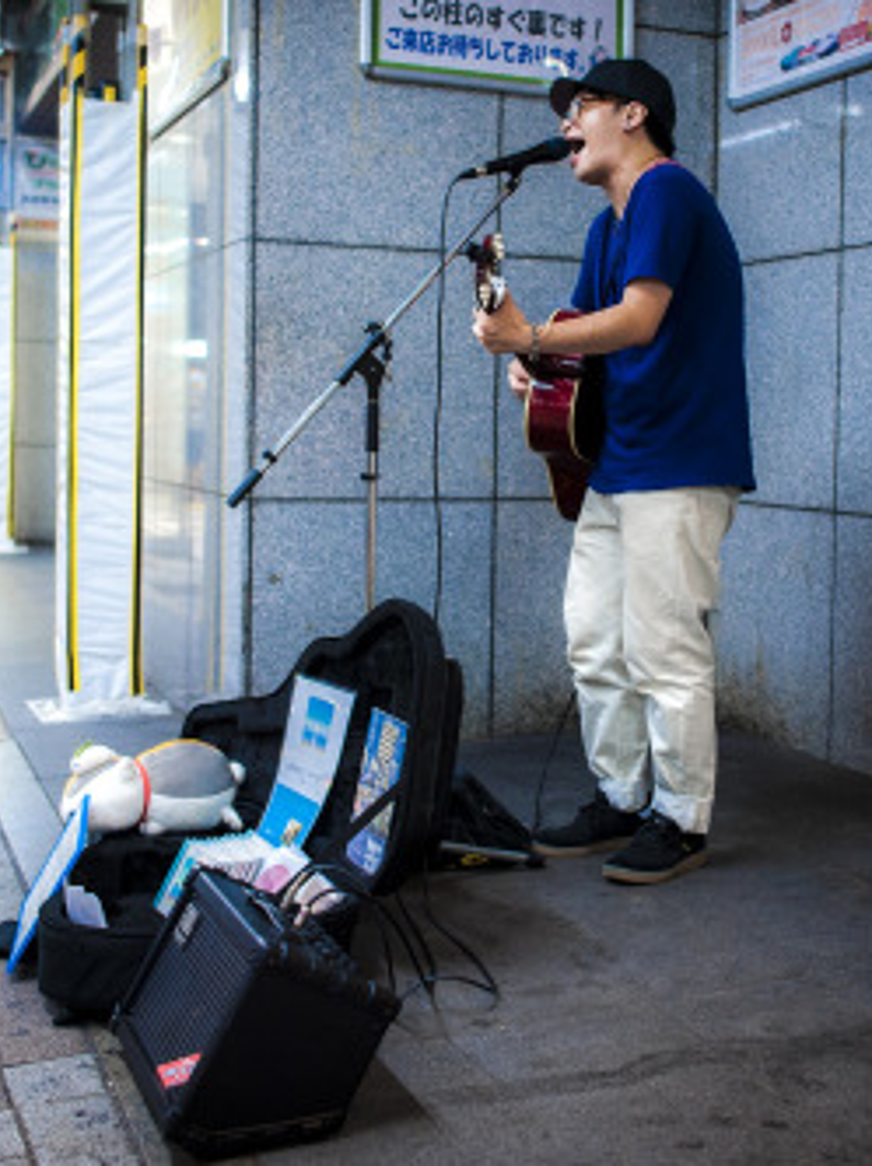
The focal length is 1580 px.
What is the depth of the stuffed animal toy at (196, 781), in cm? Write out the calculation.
Edge pixels: (137, 767), (243, 768)
Actual size parallel to the image plane: about 24.4 cm
Apparent size = sqrt((243 - 137)^2 + (768 - 767)^2) = 106 px
Distance = focal length * actual size / apparent size = 1580 * 24.4 / 106 = 363.7 cm
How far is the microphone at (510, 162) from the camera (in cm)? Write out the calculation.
Edge pixels: (458, 181), (571, 141)
Actual size parallel to the image plane: about 28.6 cm
Apparent size = sqrt((571 - 458)^2 + (181 - 141)^2) = 120 px
Distance = focal length * actual size / apparent size = 1580 * 28.6 / 120 = 376.6 cm
